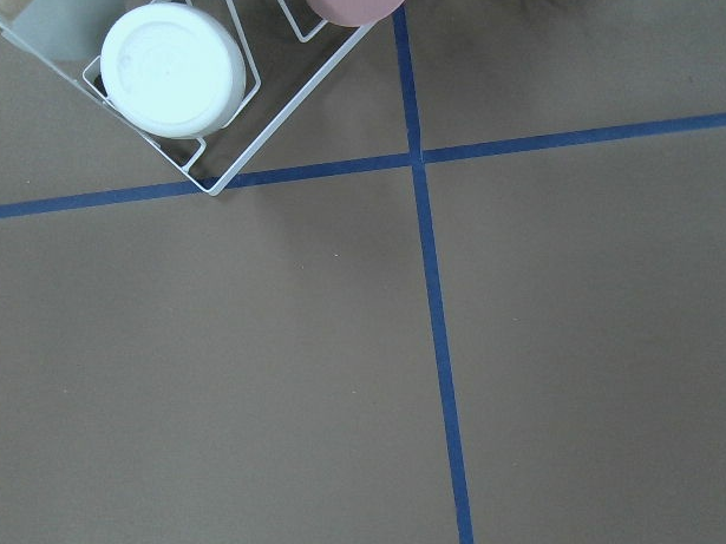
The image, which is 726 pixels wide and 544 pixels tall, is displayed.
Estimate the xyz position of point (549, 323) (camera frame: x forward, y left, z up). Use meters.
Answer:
(0.396, -0.134, -0.037)

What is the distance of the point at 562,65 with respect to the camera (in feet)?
1.322

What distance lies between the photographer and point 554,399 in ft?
1.290

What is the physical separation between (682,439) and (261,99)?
391 millimetres

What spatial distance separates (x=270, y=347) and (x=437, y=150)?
189mm

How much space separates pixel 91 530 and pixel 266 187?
0.927ft

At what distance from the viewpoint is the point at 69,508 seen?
0.400 metres

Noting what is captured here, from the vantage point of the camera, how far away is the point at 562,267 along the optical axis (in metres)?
0.397

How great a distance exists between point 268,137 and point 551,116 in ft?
0.683

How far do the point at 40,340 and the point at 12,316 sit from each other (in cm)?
2.8

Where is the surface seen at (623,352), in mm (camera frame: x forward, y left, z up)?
(393, -186, -57)

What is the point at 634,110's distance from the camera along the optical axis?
40.0 cm

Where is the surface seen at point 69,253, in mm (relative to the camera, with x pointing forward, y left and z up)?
(408, 219, 14)

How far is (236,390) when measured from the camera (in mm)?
400

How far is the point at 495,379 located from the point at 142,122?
284 millimetres

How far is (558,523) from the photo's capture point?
0.390m

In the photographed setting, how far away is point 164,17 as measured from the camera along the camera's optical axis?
23.9cm

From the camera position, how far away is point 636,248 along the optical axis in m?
0.396
